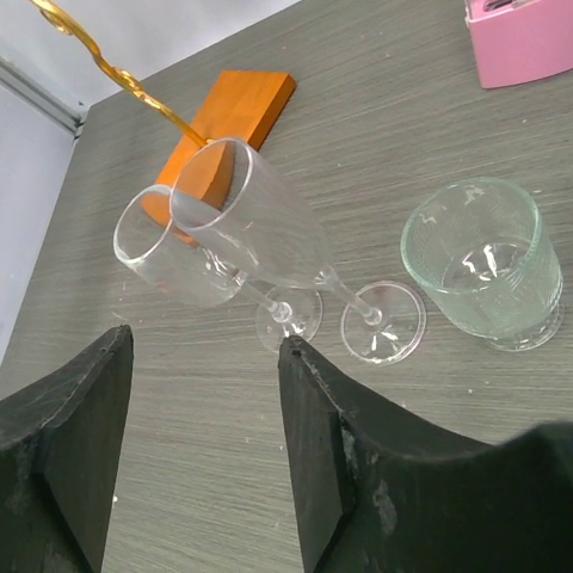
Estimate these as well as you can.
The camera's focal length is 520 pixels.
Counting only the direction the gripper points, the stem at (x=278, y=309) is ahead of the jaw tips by 7.9 in.
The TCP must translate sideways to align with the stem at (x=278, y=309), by 2.4 in to the right.
